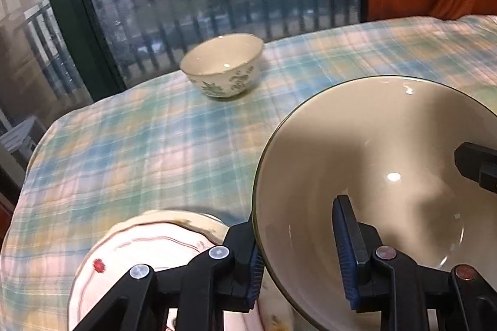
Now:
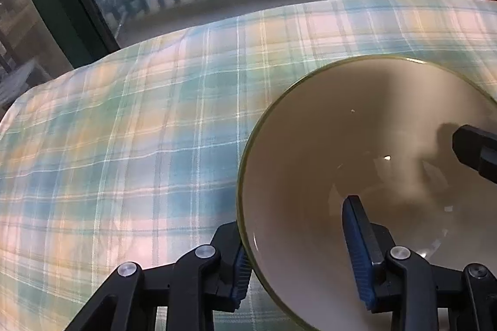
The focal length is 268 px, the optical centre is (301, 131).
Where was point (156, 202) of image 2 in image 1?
[185, 136]
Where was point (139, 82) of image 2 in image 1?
[166, 94]
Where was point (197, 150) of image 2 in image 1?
[205, 113]
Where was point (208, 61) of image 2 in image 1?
hidden
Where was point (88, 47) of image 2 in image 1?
[109, 89]
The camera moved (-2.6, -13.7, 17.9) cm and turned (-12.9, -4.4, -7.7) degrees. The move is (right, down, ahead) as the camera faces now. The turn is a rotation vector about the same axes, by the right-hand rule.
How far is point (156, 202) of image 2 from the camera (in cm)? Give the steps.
In image 1: (185, 136)
Lens distortion: too large to triangulate
Depth by eye ≈ 15.9 cm
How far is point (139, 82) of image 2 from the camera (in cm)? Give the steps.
In image 1: (166, 94)
Lens distortion: too large to triangulate
Depth by eye ≈ 22.3 cm
